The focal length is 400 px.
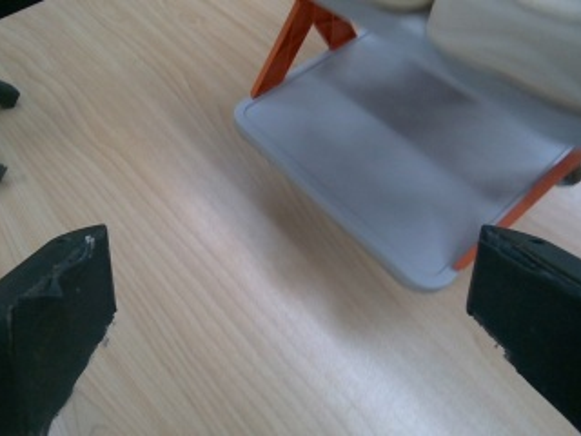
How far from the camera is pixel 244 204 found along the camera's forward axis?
13.15 inches

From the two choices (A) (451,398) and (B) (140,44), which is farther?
(B) (140,44)

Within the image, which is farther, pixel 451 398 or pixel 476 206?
pixel 476 206

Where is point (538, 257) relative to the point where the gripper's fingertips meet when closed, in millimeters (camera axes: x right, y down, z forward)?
(48, 1, -34)

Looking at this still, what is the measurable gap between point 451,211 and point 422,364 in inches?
4.87

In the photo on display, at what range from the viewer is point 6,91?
35.8cm

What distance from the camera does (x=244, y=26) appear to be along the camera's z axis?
0.45m

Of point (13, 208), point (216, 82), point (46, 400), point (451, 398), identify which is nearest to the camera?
point (46, 400)

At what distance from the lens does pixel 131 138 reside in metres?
0.36

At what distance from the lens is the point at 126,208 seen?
327 millimetres

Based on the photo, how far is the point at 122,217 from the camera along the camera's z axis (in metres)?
0.32

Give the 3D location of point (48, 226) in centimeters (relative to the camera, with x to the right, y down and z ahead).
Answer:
(-20.5, 0.7, 31.5)

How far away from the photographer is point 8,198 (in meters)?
0.33

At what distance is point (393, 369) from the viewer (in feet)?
0.91

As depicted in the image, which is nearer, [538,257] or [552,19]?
[538,257]

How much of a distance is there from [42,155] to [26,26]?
0.21 meters

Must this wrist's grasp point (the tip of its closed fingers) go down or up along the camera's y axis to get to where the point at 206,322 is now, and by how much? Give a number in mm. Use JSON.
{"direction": "down", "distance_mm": 70}

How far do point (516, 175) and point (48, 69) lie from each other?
47.4cm

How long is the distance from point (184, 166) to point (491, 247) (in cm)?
30.3

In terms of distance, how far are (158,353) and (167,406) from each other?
0.04 meters

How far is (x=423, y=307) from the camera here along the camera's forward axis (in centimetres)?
29.9

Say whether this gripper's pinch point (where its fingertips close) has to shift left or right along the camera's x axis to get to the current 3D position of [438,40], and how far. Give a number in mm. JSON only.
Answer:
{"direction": "right", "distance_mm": 60}

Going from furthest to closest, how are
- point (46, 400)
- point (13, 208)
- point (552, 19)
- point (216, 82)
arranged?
point (216, 82) > point (13, 208) > point (552, 19) > point (46, 400)

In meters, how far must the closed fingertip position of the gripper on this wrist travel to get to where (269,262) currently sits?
0.20

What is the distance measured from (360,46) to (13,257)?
38.8 cm

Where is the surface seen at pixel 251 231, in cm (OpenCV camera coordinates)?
(-3.2, 1.1, 32.2)

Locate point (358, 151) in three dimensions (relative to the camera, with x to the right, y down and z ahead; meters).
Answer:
(0.059, -0.059, 0.357)
